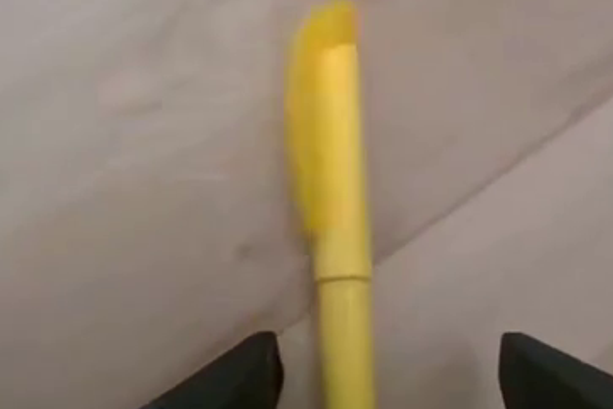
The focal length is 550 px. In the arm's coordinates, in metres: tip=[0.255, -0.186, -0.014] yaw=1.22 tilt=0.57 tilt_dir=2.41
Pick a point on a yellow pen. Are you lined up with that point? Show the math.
Yellow pen: at (336, 247)
Where the gripper would land: (392, 362)
Gap right in the picture ~ -0.013 m
Gap up in the picture ~ 0.022 m
Picture right, in the arm's axes = (cos(yaw), sin(yaw)) = (cos(1.22), sin(1.22)) = (0.344, 0.939)
Picture up, in the arm's axes = (-sin(yaw), cos(yaw)) = (-0.939, 0.344)
Move = gap right * picture right + gap up * picture up = -0.013 * (0.344, 0.939) + 0.022 * (-0.939, 0.344) = (-0.025, -0.005) m
Target = tip + move = (0.255, -0.186) + (-0.025, -0.005) = (0.230, -0.191) m
Distance to move = sqrt((-0.025)**2 + (-0.005)**2) = 0.025 m
Lined up (within 0.02 m)? 0.025 >= 0.02, so no
